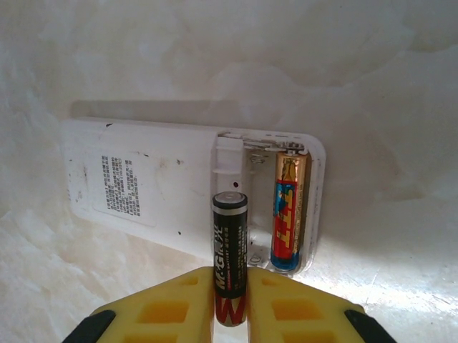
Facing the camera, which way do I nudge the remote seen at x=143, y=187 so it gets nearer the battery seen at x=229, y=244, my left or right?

Left

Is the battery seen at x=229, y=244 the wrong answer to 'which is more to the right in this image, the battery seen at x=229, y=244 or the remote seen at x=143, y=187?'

No

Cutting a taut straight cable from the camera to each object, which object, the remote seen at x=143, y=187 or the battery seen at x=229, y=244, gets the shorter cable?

The battery

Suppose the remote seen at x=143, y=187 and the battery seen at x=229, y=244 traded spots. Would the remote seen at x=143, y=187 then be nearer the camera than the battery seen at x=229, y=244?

Yes

